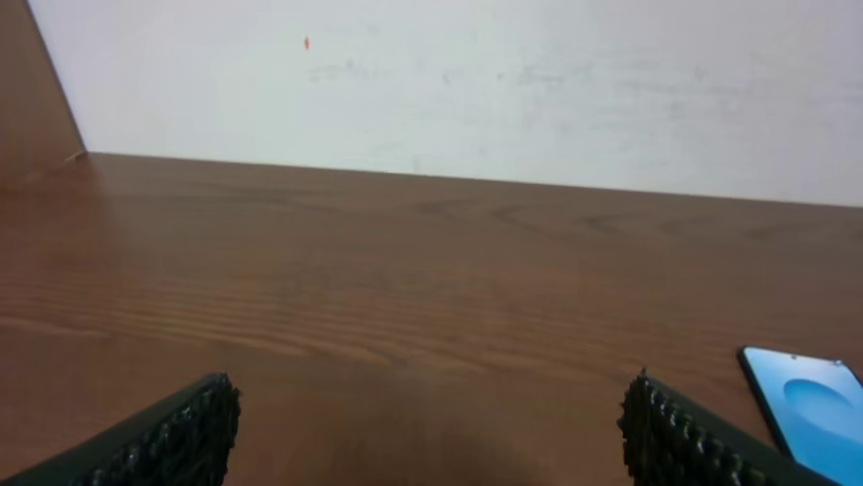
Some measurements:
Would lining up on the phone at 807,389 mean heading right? Yep
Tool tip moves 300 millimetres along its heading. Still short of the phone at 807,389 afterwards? Nope
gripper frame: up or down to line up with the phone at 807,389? Down
